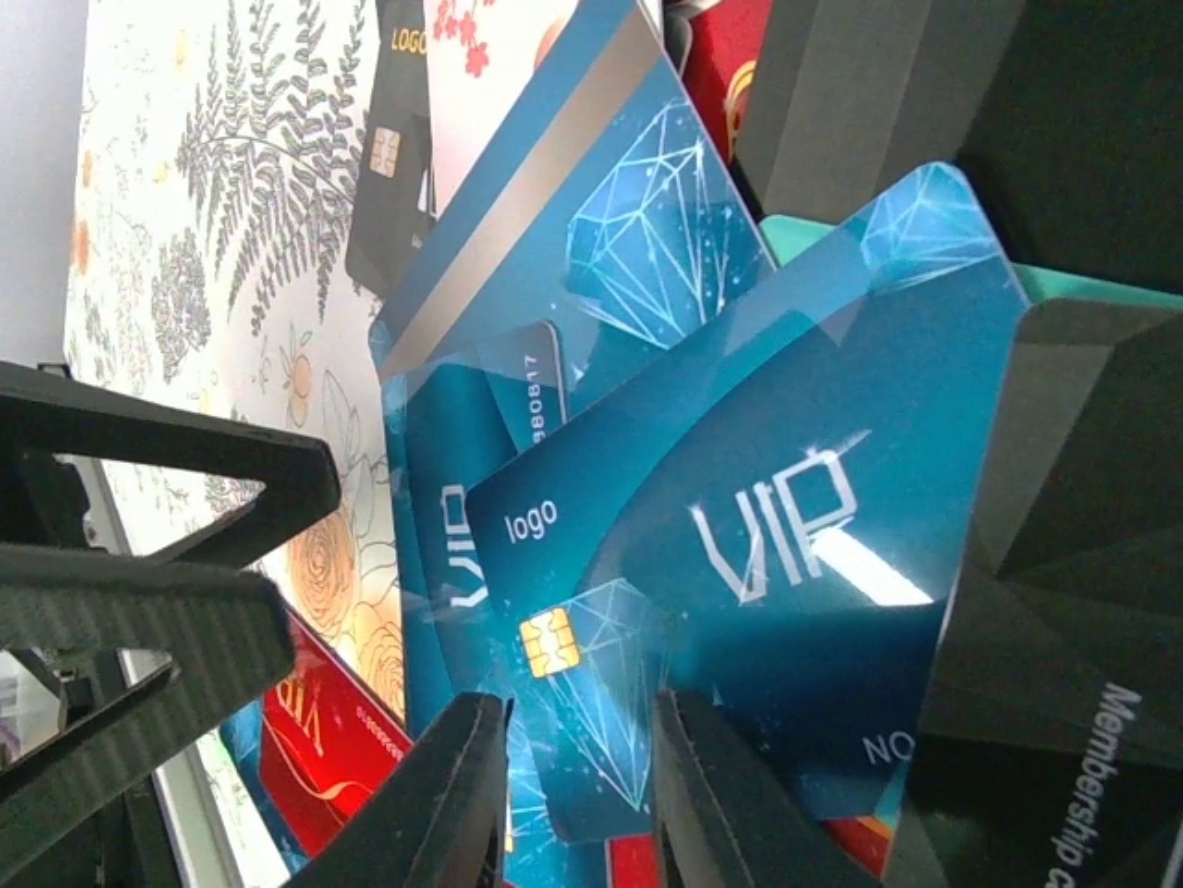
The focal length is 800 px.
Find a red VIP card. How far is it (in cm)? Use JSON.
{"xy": [333, 744], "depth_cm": 17.9}
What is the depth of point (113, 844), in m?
0.286
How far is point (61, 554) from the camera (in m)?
0.104
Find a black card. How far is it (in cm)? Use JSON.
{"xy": [1134, 759], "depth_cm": 6.1}
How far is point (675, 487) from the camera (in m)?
0.095
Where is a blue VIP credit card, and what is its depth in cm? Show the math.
Location: (719, 535)
Edge pixels: (657, 361), (914, 718)
Size in pixels = sqrt((914 - 657)**2 + (718 - 361)**2) = 440 px
Real size ~ 4.7 cm
Distance from the camera = focal length * real size / size in pixels = 800 * 4.7 / 440 = 8.5 cm
